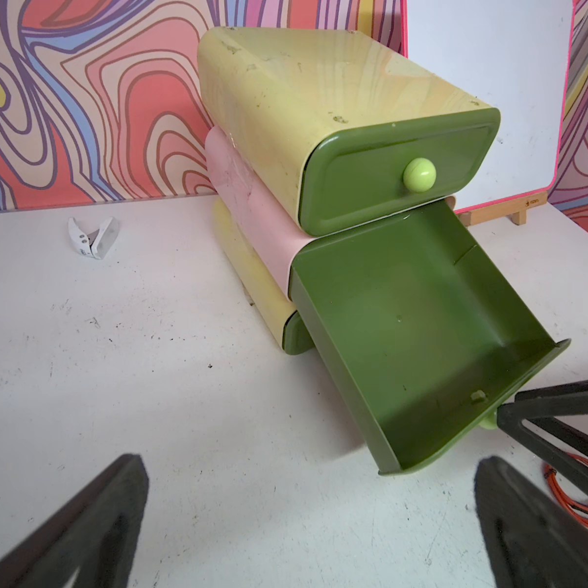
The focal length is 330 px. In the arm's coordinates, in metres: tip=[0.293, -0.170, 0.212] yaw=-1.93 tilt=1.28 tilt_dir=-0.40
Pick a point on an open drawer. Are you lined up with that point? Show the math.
Open drawer: at (405, 330)
Where the gripper would land, going straight down: (279, 579)
Error right in the picture: about 0.103 m
Error up in the picture: about 0.167 m
Picture right, in the arm's axes = (cos(yaw), sin(yaw)) = (cos(-1.93), sin(-1.93)) = (-0.352, -0.936)
Picture up, in the arm's axes = (-sin(yaw), cos(yaw)) = (0.936, -0.352)
Move = error right * picture right + error up * picture up = 0.103 * (-0.352, -0.936) + 0.167 * (0.936, -0.352) = (0.120, -0.155) m
Target = tip + move = (0.293, -0.170) + (0.120, -0.155) = (0.413, -0.325) m
Length of the move = sqrt(0.120^2 + (-0.155)^2) = 0.196 m
Lined up (within 0.02 m)? 0.196 >= 0.02, so no
